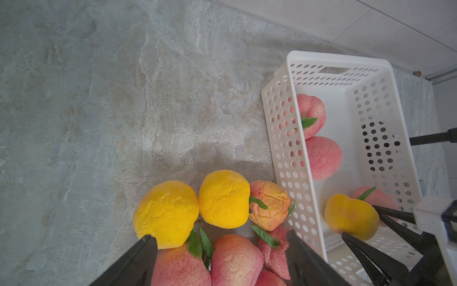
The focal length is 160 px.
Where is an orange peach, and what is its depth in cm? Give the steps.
Pixel: (269, 206)
Endpoints: (269, 231), (270, 182)
Span in pixels = sqrt((270 - 269)^2 + (231 - 182)^2) = 49 px
True span ≈ 6.6 cm
Distance = focal length * true span / span in pixels = 160 * 6.6 / 49 = 21.6 cm
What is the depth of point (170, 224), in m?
0.16
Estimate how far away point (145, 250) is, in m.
0.08
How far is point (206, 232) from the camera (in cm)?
23.5
